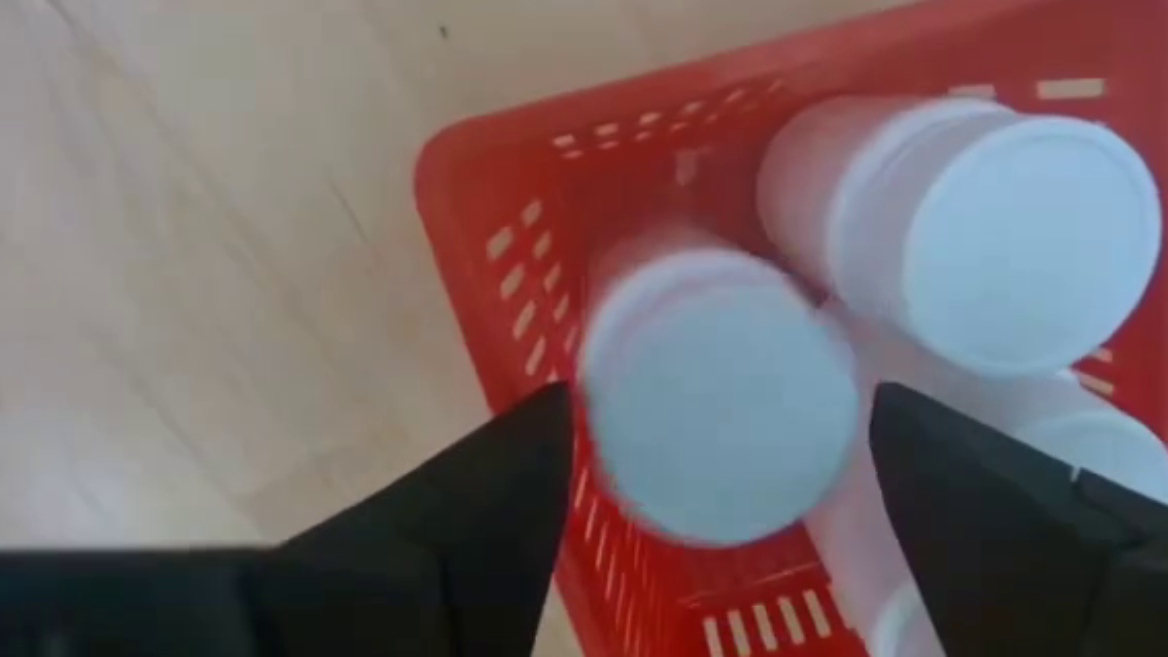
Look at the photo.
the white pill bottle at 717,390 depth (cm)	9
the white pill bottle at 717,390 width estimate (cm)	4
